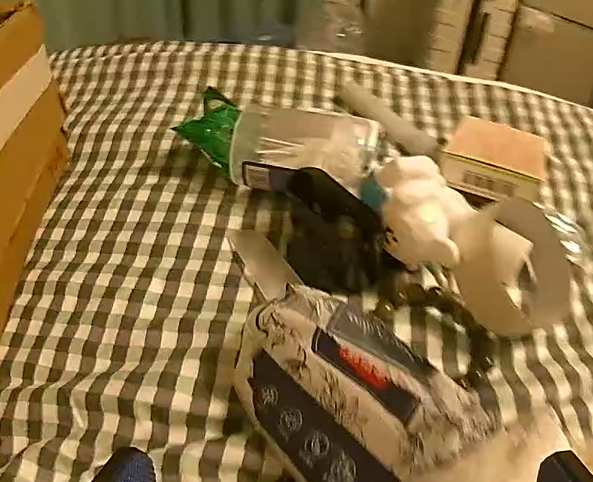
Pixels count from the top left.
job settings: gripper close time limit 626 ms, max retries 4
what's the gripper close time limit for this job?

the gripper close time limit is 626 ms.

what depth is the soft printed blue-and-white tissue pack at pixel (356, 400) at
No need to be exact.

Looks like 16 cm.

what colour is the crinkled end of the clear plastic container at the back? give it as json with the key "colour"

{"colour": "green"}

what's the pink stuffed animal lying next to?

the stuffed animal is actually white, not pink, and it's lying next to a black item.

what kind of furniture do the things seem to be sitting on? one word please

table

